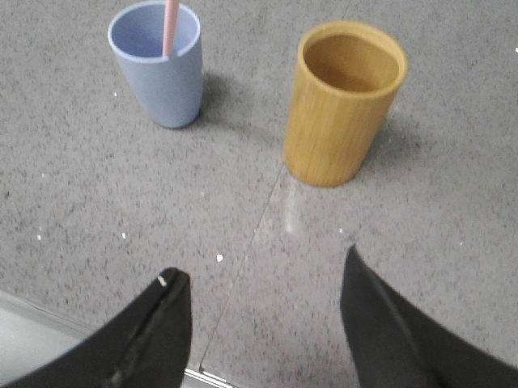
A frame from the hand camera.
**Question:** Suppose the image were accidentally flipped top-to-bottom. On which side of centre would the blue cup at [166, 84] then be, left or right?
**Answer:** left

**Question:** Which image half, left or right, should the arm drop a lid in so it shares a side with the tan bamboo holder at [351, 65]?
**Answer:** right

